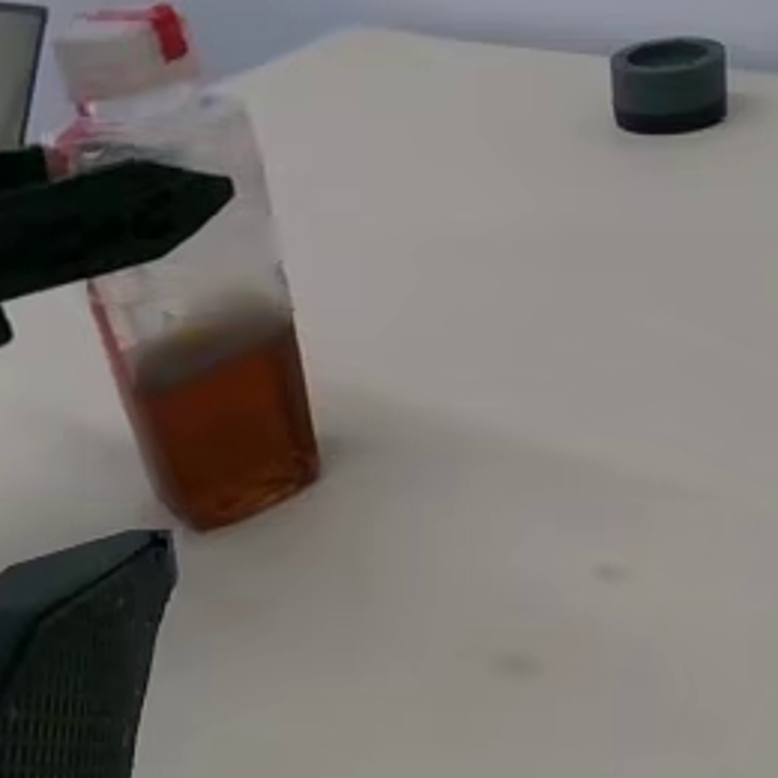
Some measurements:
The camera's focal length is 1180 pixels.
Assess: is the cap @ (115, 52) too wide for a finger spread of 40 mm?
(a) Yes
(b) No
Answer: (b)
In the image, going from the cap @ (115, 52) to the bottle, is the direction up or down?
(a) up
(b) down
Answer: (b)
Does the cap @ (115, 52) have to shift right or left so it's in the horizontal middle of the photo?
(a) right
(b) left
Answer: (a)
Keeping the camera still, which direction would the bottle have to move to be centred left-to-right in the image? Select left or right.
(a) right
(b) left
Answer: (a)
